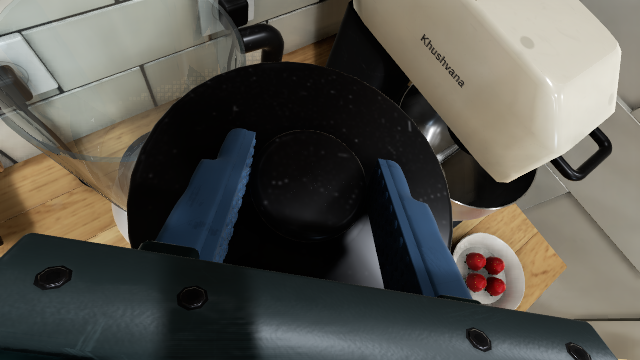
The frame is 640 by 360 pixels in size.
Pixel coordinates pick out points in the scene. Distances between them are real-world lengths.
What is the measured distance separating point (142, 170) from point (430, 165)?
133 mm

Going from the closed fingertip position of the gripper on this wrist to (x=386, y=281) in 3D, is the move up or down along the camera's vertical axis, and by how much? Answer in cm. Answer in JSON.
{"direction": "down", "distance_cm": 3.9}

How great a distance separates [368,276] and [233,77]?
113 millimetres

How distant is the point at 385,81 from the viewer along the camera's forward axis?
489 millimetres

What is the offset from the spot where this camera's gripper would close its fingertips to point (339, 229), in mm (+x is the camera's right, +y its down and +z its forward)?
(11, 26, -11)

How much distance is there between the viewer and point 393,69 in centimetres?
46.8

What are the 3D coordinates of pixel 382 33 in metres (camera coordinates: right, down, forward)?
(0.072, -0.168, 0.407)

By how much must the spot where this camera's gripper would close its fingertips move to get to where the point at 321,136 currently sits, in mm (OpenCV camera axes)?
(4, -13, 3)

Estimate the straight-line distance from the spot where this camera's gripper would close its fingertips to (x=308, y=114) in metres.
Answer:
0.033

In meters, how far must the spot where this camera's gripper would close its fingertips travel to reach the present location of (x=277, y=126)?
0.029

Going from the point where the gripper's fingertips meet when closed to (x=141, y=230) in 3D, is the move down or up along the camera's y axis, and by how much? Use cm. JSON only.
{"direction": "down", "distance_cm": 2.6}

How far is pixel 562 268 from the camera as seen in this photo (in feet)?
2.083

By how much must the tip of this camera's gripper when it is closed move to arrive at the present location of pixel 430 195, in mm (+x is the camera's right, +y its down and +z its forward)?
(57, 14, 19)

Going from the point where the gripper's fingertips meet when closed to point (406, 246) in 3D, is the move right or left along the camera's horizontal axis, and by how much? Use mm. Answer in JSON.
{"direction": "right", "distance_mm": 28}

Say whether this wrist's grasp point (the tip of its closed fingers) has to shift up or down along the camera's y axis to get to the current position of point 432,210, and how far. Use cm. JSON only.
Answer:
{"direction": "down", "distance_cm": 2.1}

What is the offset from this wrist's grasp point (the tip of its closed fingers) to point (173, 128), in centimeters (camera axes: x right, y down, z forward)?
(-6.2, -1.6, 0.4)

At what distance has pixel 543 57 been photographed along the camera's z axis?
299mm

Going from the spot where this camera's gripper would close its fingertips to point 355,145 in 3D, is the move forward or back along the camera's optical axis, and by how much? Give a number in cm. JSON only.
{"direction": "forward", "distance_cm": 1.9}

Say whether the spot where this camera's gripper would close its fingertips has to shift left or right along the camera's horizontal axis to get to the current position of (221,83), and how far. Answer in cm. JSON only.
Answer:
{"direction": "left", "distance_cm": 4.4}

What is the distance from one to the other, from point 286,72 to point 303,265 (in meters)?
0.097
